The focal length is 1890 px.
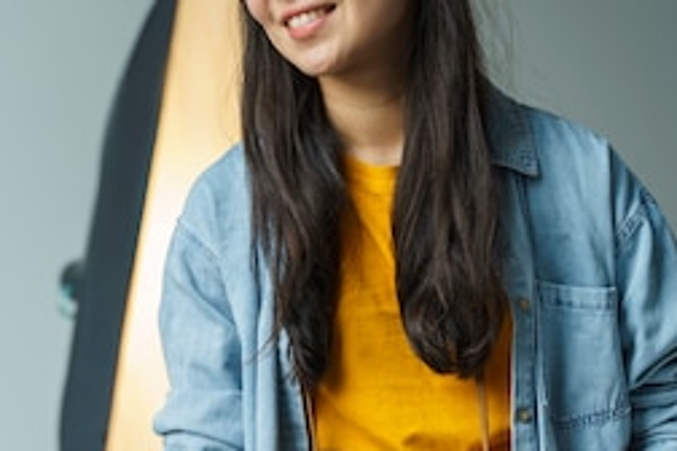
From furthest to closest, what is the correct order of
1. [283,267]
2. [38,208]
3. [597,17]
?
[597,17], [38,208], [283,267]

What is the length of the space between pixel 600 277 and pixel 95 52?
4.16 metres

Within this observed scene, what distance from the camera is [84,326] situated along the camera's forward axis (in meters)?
3.40

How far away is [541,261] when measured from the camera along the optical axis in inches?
55.9

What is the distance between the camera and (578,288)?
141cm

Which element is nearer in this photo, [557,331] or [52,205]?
[557,331]

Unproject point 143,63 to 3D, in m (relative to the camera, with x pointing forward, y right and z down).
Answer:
(3.37, -0.35, -0.29)

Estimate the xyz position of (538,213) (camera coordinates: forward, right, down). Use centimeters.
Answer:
(143, 15, -1)

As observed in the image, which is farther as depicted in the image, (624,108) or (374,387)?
(624,108)

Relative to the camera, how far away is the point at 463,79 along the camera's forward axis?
55.6 inches

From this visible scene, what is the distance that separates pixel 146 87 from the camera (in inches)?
132

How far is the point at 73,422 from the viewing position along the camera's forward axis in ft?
11.1

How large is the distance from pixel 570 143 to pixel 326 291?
220 millimetres

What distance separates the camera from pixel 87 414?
3352 mm

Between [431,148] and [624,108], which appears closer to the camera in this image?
[431,148]

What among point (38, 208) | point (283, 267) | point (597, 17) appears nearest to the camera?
point (283, 267)

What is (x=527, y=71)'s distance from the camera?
6188 millimetres

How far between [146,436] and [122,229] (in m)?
0.37

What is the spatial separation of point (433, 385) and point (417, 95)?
0.71ft

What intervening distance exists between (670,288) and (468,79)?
0.22m

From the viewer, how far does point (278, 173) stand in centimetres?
140

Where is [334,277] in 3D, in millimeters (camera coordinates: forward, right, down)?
(1406, -3, 39)

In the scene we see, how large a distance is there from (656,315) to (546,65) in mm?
4920
